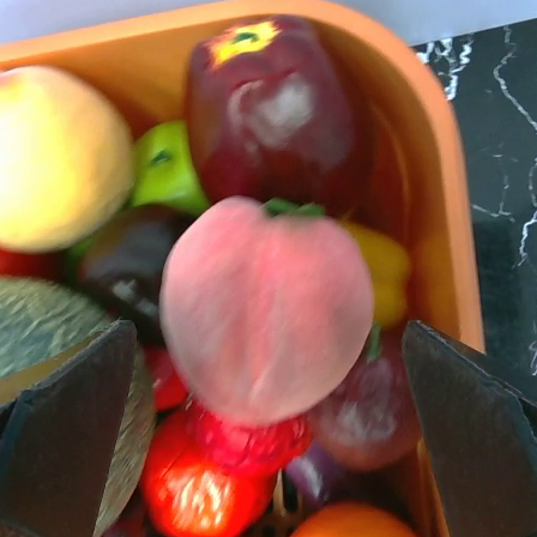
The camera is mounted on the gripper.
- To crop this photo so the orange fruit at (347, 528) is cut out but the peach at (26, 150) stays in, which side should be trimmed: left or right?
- Right.
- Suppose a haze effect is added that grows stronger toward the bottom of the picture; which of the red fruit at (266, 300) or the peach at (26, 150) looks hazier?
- The red fruit.
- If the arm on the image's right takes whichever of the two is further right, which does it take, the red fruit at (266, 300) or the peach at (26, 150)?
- The red fruit.
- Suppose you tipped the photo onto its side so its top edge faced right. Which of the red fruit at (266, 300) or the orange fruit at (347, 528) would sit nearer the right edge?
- The red fruit.
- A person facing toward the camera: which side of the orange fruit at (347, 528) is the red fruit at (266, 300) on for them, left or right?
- Right.
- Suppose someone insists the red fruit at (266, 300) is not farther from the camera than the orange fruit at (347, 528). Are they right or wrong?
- Right.
